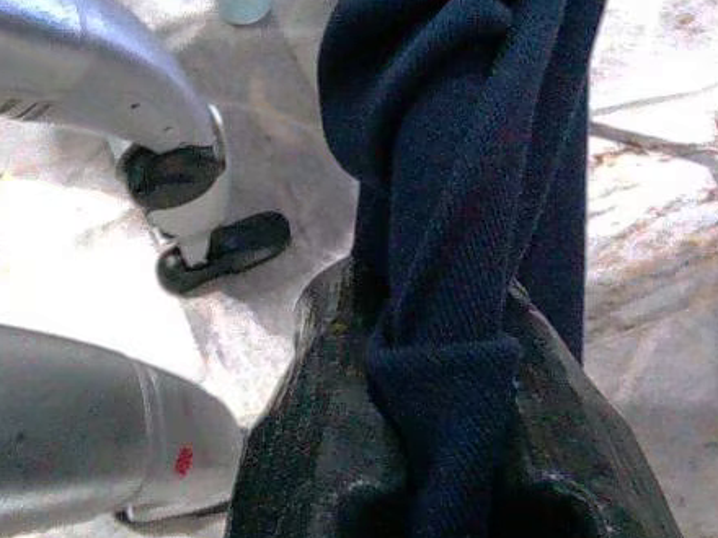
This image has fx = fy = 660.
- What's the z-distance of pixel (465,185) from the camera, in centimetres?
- 6.2 centimeters
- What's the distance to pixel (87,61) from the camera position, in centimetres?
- 38.5 centimeters
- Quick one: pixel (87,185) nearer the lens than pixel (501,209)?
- no
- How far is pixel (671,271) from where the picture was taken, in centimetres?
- 88.7 centimeters
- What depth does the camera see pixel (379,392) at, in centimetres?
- 6.1 centimeters
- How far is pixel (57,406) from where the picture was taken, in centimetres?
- 29.5 centimeters
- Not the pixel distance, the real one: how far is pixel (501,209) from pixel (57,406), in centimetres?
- 28.3 centimeters
